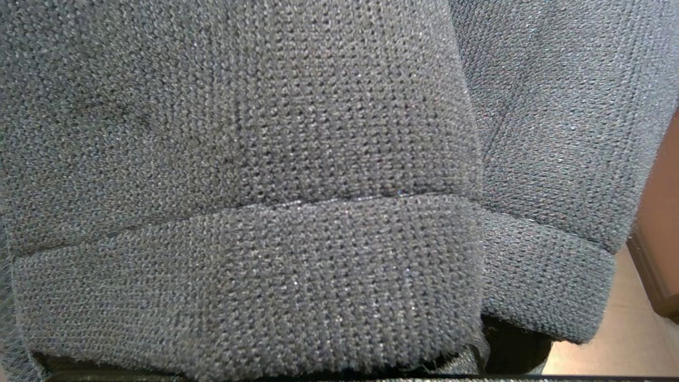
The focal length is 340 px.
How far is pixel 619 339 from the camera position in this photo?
2.314 ft

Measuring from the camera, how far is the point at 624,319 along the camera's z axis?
73.0cm

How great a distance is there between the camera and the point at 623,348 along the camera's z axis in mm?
694

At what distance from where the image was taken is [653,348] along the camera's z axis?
0.696 m

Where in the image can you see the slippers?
[238, 159]

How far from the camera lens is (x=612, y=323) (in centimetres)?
72.3
